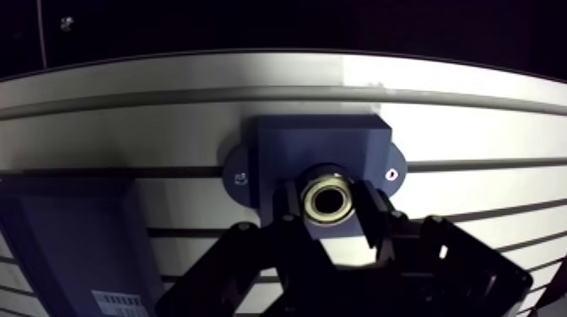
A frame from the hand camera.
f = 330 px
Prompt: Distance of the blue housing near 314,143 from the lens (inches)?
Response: 6.7 in

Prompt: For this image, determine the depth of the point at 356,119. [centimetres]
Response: 18.1 cm

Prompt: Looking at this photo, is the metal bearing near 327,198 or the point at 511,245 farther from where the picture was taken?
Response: the point at 511,245

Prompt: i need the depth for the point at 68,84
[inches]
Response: 6.8 in

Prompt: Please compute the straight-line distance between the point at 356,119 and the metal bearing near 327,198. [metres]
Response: 0.048 m

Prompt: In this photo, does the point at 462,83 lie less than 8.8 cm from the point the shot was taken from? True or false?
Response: false

